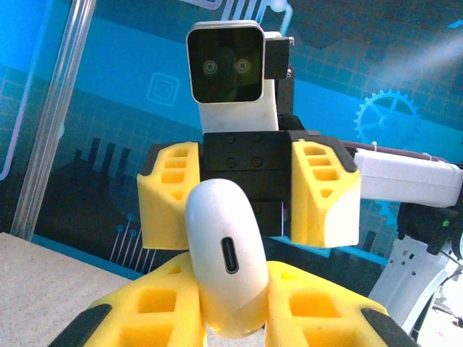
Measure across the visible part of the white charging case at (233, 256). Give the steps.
Physical size ≈ 1.9 cm
Edges: (192, 264), (264, 251)
Size in pixels = √((264 − 192)² + (264 − 251)²) = 73 px
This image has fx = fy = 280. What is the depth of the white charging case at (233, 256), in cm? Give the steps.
Depth = focal length × physical size ÷ size in pixels = 280 × 1.9 ÷ 73 = 7.3 cm
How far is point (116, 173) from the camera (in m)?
0.743
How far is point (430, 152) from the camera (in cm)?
67.3
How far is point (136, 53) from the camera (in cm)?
71.9
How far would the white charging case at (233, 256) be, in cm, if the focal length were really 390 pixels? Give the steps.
Depth = focal length × physical size ÷ size in pixels = 390 × 1.9 ÷ 73 = 10.2 cm
